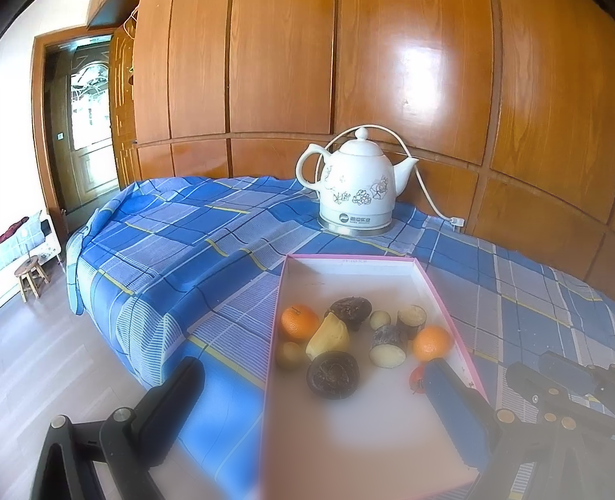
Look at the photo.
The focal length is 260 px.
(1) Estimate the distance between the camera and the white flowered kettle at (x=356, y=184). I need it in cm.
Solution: About 44.8 centimetres.
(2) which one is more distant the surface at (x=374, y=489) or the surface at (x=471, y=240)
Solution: The surface at (x=471, y=240).
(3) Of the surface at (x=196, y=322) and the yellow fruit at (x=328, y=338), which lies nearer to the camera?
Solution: The yellow fruit at (x=328, y=338).
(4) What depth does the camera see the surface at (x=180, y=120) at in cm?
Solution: About 89.5 centimetres.
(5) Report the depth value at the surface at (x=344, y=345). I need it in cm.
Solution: About 23.5 centimetres.
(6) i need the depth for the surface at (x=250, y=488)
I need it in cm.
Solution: About 14.0 centimetres.
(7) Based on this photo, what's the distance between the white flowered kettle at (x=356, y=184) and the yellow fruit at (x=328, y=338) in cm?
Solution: About 30.1 centimetres.
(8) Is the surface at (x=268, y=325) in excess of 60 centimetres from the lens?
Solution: No.
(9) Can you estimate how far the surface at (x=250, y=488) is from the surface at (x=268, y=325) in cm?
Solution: About 17.8 centimetres.
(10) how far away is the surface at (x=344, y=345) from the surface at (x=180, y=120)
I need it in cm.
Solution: About 106.6 centimetres.
